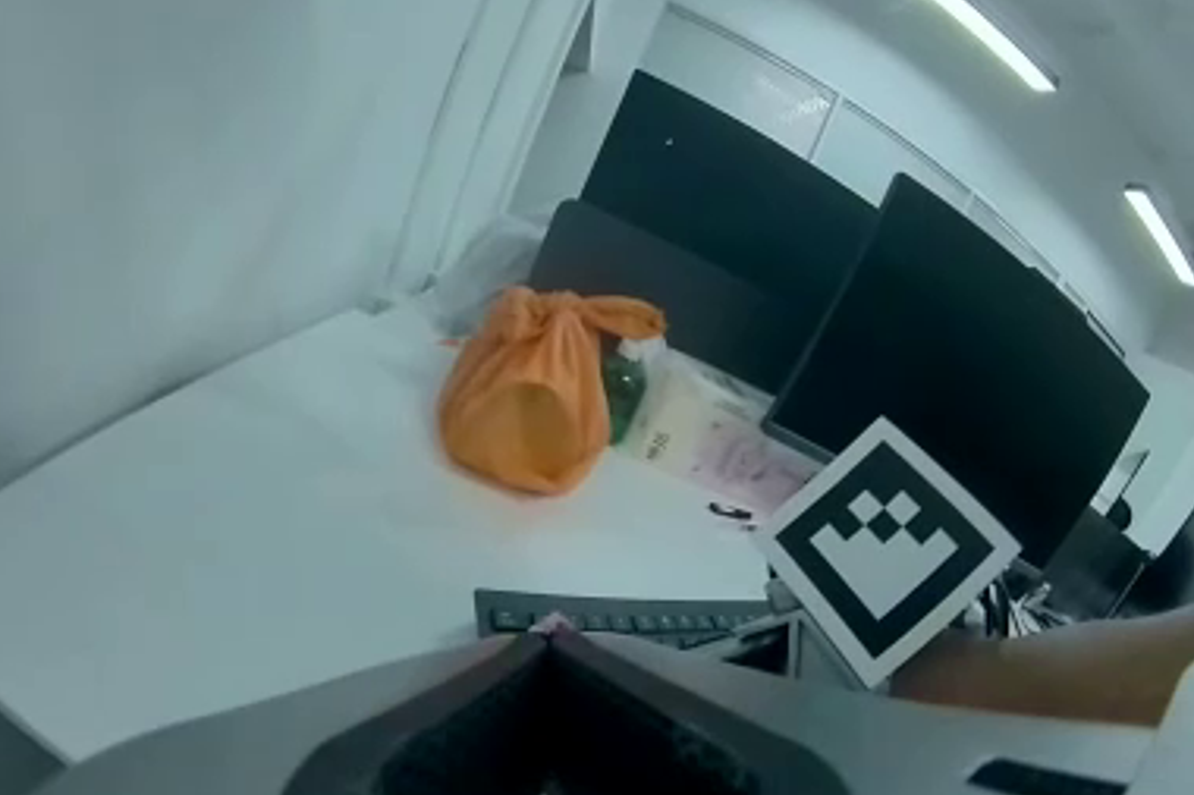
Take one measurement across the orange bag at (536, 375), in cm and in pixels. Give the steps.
Physical size ~ 14.1 cm
Edge pixels: (469, 342), (604, 409)
Apparent size = sqrt((604 - 469)**2 + (409 - 342)**2) = 151 px
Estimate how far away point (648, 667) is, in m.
0.09
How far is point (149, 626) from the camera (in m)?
0.18
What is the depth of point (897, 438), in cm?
13.9
